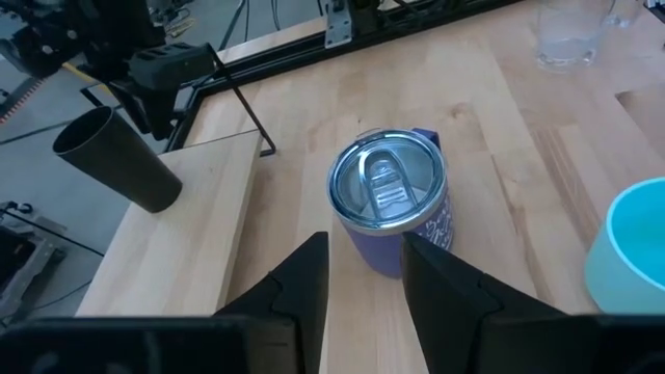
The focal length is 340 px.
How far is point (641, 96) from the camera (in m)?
0.358
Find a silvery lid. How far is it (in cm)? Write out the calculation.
Location: (392, 203)
Edge pixels: (328, 180), (445, 180)
Apparent size = 445 − 328 = 117 px
Actual size ≈ 9.7 cm
Depth = focal length × actual size ÷ apparent size = 340 × 9.7 ÷ 117 = 28.2 cm
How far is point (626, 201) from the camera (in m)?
0.221
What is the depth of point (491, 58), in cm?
47.3
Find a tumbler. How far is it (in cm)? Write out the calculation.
Location: (114, 159)
Edge pixels: (102, 182), (144, 140)
Apparent size = √((144 − 102)² + (182 − 140)²) = 59 px
Actual size ≈ 6.6 cm
Depth = focal length × actual size ÷ apparent size = 340 × 6.6 ÷ 59 = 38.0 cm
